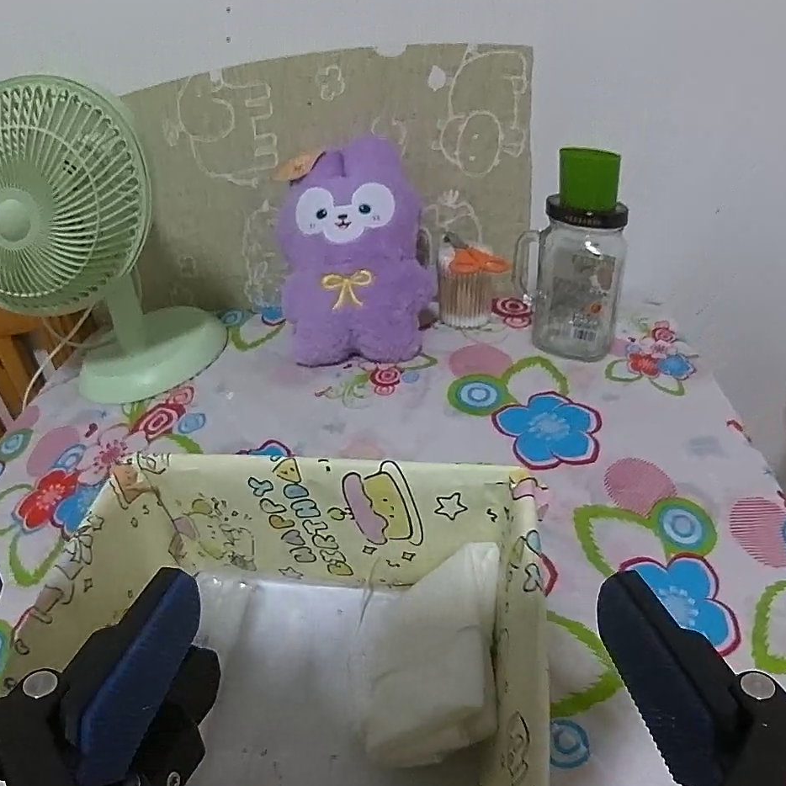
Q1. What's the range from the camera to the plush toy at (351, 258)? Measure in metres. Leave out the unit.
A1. 0.435

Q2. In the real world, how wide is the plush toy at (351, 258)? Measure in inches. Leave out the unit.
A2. 4.9

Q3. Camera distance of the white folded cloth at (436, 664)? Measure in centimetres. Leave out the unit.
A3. 18.3

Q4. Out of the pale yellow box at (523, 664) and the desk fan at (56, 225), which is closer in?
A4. pale yellow box

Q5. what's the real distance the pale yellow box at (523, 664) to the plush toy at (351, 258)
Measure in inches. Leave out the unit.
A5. 14.6

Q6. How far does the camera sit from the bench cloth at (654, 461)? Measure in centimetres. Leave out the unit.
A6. 34.9

